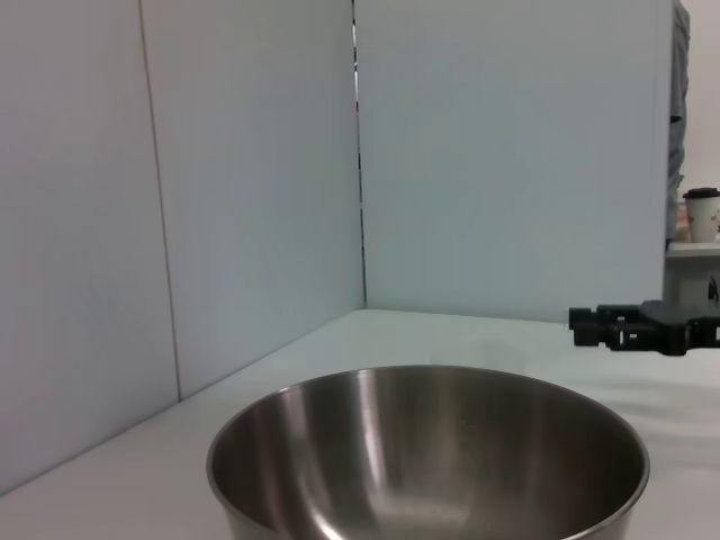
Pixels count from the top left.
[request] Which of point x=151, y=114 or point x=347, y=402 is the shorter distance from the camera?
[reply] point x=347, y=402
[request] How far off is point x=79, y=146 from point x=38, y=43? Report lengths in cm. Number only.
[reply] 8.0
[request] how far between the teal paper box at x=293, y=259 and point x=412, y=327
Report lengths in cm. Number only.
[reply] Not in the image
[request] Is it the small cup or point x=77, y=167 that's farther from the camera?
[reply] small cup
